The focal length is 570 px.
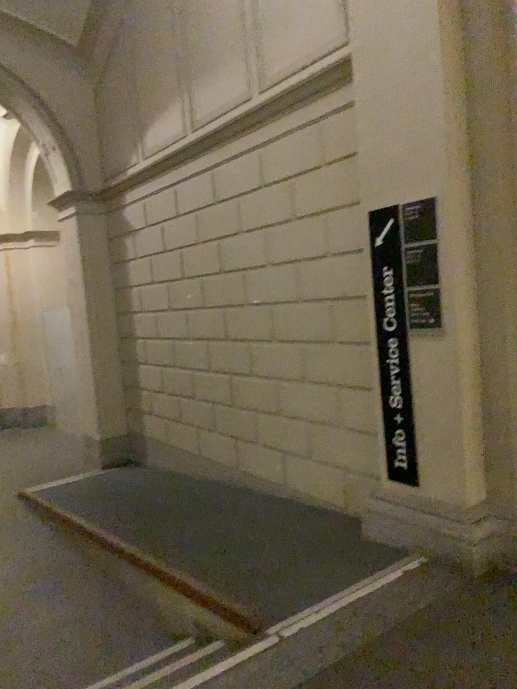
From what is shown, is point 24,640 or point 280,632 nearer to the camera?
point 280,632

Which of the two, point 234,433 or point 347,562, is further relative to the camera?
point 234,433

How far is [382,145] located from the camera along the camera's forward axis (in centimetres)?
299

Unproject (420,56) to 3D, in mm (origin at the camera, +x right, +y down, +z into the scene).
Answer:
(785, -1354, 2760)

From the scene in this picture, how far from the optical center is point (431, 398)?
9.59ft

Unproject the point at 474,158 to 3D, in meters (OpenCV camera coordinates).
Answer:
(1.05, -0.87, 2.78)

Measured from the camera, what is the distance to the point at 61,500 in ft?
16.1

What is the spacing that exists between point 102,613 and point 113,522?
83 cm

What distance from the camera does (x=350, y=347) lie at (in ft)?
11.8

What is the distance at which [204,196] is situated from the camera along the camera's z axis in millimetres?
4785

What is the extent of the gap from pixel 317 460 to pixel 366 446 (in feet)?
1.60

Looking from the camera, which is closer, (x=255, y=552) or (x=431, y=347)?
(x=431, y=347)

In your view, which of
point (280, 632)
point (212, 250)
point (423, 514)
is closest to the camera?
point (280, 632)

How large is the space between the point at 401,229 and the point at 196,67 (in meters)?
2.84

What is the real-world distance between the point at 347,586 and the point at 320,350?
1.54 meters

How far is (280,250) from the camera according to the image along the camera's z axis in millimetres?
4047

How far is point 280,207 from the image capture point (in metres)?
3.99

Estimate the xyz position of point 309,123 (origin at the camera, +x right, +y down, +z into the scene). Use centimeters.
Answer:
(33, -136, 366)

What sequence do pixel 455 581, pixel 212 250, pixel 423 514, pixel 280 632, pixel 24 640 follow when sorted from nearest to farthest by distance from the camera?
pixel 280 632
pixel 455 581
pixel 423 514
pixel 24 640
pixel 212 250

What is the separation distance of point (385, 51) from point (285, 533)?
280 centimetres

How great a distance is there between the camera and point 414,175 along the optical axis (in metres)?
2.85

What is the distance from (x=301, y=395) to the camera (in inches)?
157

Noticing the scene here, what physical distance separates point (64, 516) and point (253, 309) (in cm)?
219
